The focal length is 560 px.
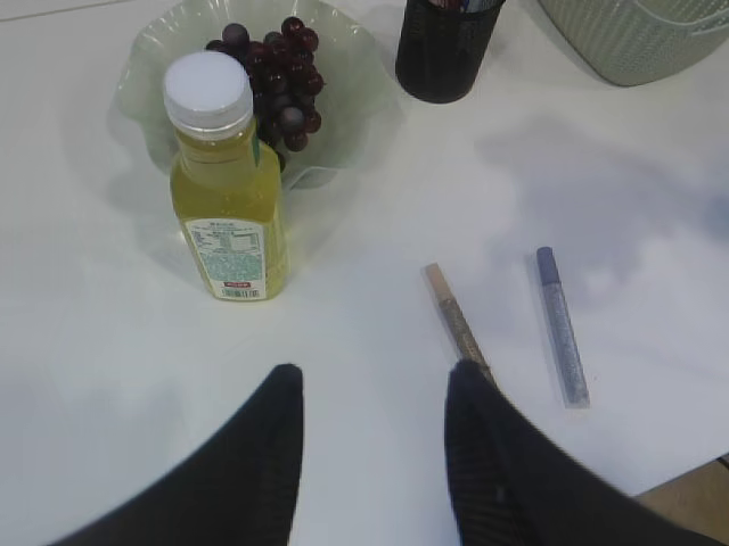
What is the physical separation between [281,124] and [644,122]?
0.355 meters

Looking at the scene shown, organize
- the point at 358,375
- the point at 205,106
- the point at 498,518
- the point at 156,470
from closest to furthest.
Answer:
the point at 498,518
the point at 205,106
the point at 156,470
the point at 358,375

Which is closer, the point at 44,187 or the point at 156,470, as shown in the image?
the point at 156,470

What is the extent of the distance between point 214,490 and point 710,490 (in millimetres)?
447

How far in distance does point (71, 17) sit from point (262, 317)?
36.1 cm

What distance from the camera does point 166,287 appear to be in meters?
0.427

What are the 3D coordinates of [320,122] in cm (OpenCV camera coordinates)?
(-3.6, -10.7, 45.3)

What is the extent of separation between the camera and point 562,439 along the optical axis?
0.403 meters

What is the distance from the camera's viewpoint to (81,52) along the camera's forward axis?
522 millimetres

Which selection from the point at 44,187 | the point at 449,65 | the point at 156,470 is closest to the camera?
the point at 156,470

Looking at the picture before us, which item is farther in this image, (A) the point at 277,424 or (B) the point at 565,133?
(B) the point at 565,133

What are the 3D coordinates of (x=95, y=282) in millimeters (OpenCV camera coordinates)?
(-202, 21, 423)

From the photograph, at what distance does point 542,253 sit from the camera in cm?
46.2

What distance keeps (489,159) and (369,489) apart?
0.982 ft

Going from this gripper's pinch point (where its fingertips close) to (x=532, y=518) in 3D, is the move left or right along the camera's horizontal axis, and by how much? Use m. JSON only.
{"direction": "right", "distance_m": 0.018}

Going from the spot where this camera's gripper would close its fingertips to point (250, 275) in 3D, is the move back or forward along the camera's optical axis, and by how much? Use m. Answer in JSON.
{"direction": "forward", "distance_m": 0.262}

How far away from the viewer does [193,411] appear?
0.388 m

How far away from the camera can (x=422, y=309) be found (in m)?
0.437

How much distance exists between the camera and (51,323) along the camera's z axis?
1.333ft

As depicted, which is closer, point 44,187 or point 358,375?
point 358,375

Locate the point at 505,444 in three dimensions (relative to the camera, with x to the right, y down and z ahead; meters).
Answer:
(0.021, 0.029, 0.085)

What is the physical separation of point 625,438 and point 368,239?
0.793 feet

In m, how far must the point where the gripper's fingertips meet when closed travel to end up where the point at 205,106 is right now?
0.183

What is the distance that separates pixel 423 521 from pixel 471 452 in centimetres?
30.8

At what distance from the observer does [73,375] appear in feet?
1.284

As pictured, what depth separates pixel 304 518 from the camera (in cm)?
36.5

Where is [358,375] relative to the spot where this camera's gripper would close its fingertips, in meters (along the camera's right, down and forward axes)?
(-0.007, 0.057, 0.289)
